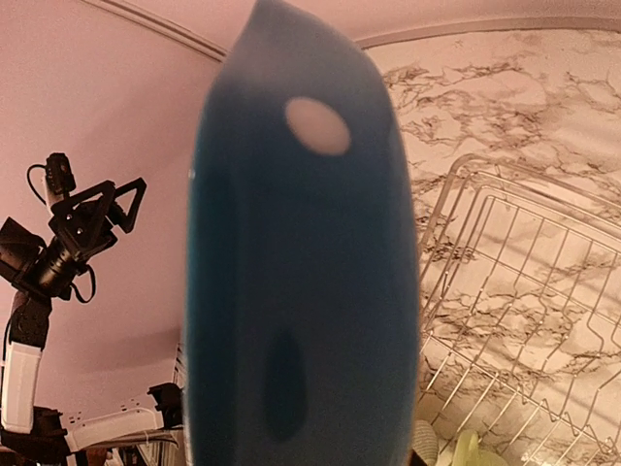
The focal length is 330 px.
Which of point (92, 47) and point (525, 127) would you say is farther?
point (92, 47)

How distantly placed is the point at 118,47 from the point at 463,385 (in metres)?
0.856

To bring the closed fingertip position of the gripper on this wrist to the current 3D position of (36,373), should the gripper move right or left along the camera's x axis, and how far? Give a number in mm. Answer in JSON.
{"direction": "left", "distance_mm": 399}

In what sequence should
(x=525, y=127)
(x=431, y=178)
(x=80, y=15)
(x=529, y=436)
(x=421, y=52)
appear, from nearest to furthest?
(x=529, y=436) → (x=525, y=127) → (x=431, y=178) → (x=421, y=52) → (x=80, y=15)

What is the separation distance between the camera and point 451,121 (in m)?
0.398

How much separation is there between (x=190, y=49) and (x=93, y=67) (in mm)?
237

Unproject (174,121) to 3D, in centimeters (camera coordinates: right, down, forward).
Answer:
(-29.5, -24.9, 70.3)

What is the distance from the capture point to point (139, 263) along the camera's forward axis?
2.300ft

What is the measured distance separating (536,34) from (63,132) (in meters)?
0.824

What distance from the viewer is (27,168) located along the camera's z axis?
1.625ft

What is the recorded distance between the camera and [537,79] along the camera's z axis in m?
0.316

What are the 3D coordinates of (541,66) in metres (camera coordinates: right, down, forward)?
(0.301, -0.206, 0.311)

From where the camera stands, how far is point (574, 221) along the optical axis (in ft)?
0.904

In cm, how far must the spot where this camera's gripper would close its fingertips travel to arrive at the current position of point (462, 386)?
32.9

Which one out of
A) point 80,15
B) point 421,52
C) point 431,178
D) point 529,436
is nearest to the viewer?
point 529,436

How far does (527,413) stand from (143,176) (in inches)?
31.10

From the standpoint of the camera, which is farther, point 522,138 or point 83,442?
point 83,442

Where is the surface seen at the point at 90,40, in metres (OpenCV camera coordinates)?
(-0.446, -0.399, 0.527)

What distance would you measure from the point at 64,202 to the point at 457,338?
0.479 meters

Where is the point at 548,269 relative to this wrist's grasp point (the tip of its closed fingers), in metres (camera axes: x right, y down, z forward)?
(0.261, -0.010, 0.197)

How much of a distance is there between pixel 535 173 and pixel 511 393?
248mm

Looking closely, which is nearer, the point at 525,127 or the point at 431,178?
the point at 525,127

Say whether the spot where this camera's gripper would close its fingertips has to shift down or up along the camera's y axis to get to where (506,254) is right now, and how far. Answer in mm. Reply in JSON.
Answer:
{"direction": "up", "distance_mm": 24}

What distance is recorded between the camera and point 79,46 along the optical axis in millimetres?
513

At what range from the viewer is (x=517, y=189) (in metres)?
0.328

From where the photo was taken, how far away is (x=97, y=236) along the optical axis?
33.4 centimetres

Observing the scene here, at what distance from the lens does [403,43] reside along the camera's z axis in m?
0.469
